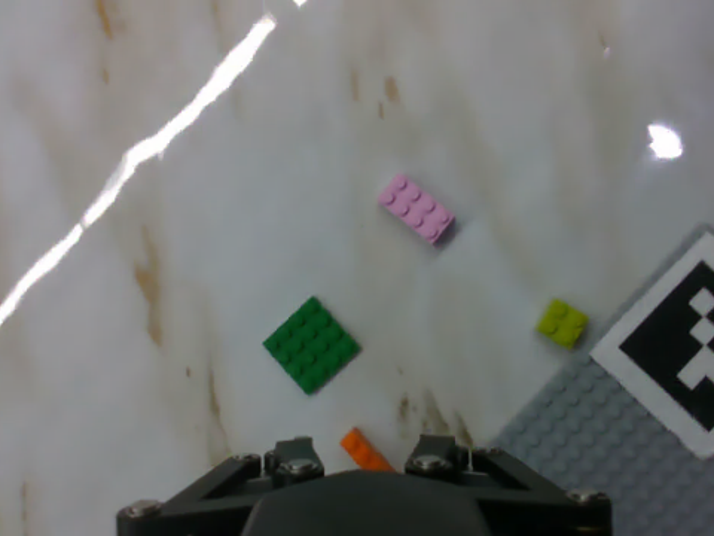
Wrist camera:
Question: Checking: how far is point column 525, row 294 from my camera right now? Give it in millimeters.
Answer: ~294 mm

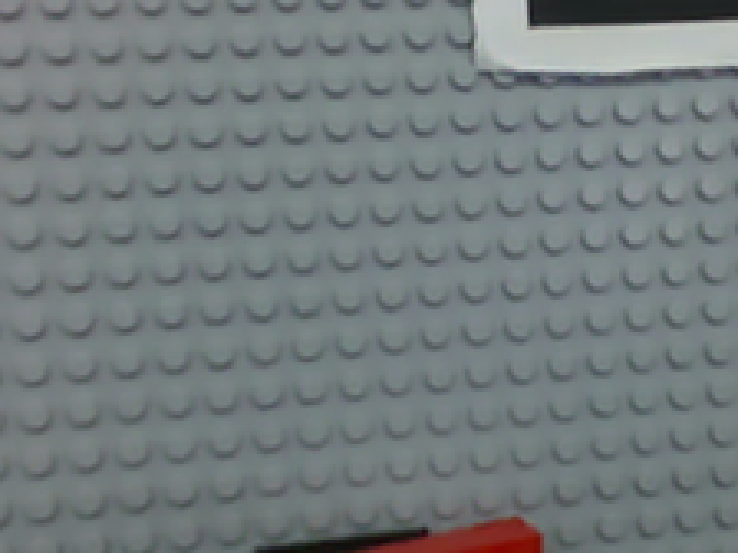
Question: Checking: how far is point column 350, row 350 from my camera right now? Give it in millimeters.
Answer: ~275 mm

